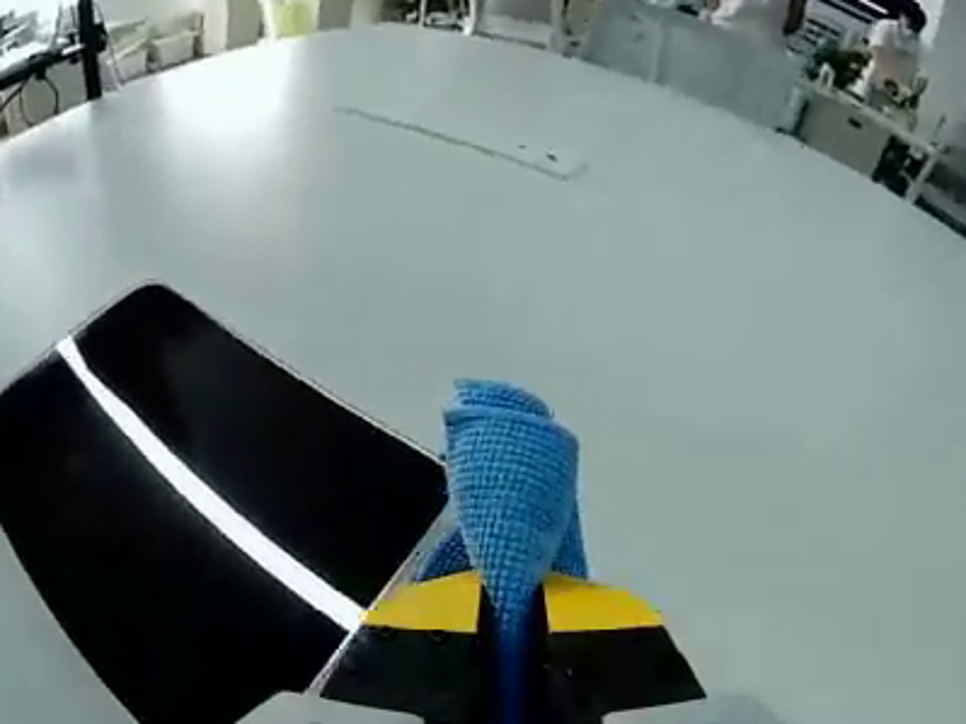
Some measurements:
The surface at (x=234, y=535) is 0.0 centimeters above the work surface.
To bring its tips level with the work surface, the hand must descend 5.1 centimeters.
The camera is 17.7 centimeters above the work surface.
